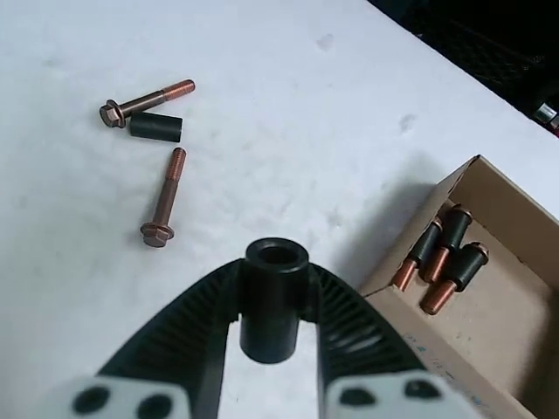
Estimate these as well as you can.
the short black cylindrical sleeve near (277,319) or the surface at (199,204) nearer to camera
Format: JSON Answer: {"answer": "short black cylindrical sleeve near (277,319)"}
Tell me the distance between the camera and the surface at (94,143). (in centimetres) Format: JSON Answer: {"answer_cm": 27.5}
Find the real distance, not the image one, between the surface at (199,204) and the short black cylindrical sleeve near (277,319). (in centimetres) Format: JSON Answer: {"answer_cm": 16.5}
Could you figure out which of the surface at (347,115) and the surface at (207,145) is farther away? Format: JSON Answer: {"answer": "surface at (347,115)"}
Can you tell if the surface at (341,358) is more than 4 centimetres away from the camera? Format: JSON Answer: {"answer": true}
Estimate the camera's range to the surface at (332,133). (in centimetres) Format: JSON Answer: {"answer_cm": 33.3}
